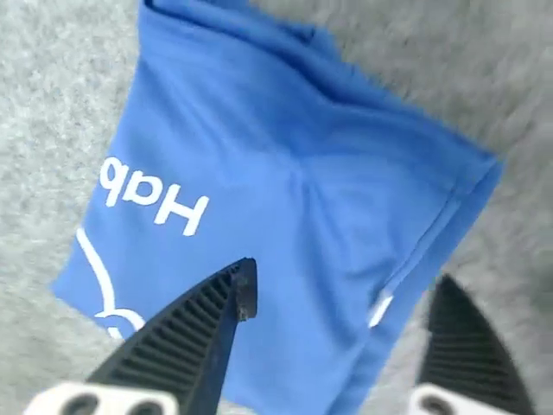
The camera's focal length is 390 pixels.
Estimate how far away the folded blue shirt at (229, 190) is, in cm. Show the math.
Real size ≈ 16.1 cm
Edge pixels: (117, 127), (419, 297)
Apparent size = √((419 − 117)² + (297 − 127)²) = 347 px
Distance = focal length × real size / apparent size = 390 × 16.1 / 347 = 18.1 cm
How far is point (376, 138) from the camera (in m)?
0.166
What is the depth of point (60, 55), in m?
0.173
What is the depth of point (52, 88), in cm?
17.8
